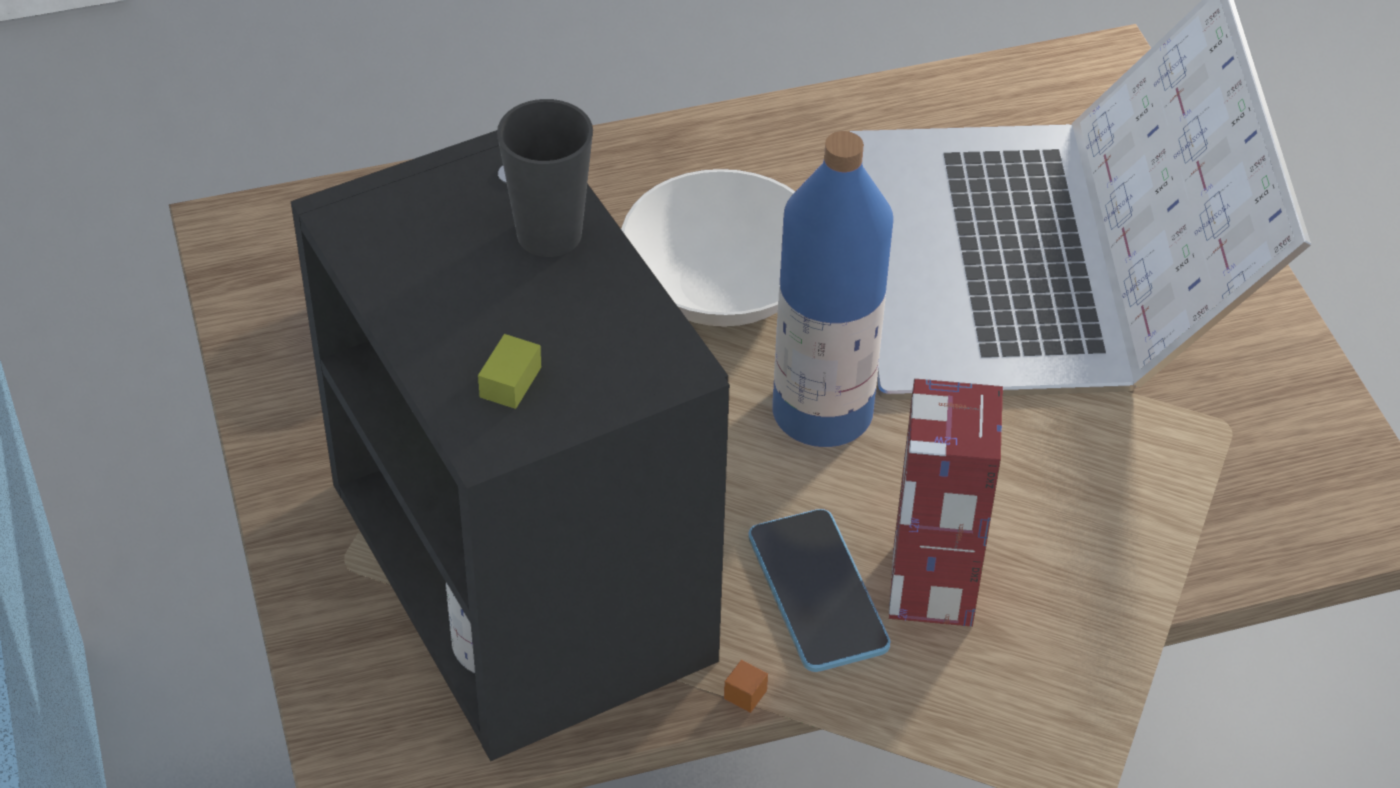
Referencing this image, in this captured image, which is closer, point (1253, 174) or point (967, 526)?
point (967, 526)

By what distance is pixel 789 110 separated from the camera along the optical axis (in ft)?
7.838

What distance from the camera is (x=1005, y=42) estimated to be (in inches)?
135.86

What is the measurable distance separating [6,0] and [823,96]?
59.38 inches

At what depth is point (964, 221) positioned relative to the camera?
2.273 meters

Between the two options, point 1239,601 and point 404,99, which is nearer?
point 1239,601

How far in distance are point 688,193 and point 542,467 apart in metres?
0.637

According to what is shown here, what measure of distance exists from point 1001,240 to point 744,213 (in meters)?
0.237

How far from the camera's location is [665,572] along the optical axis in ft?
5.996

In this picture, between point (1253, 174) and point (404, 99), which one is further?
point (404, 99)

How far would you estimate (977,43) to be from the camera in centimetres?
344.9

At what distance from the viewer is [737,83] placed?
11.103 ft

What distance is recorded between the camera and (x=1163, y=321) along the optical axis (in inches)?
84.18

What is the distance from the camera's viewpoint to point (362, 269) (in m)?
1.774

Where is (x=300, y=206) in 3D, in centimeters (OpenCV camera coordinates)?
(-29.5, -13.9, 181.6)

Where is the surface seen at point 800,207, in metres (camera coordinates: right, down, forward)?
(0.079, -0.147, 1.937)

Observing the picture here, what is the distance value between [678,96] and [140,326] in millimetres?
801
